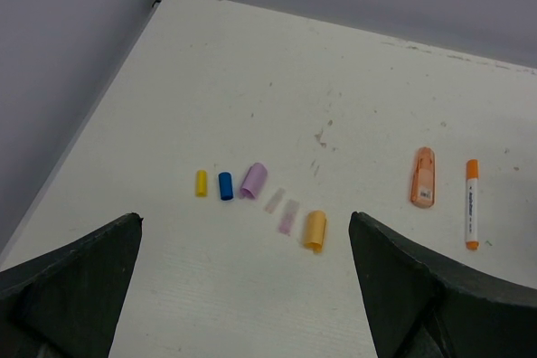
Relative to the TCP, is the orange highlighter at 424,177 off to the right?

yes

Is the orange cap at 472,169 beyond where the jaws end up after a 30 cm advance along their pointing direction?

no

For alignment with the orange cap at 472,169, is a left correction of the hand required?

no

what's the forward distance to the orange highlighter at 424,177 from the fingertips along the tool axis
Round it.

Estimated 19 cm.

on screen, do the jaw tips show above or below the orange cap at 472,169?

The jaw tips appear below the orange cap at 472,169 in the 2D image.

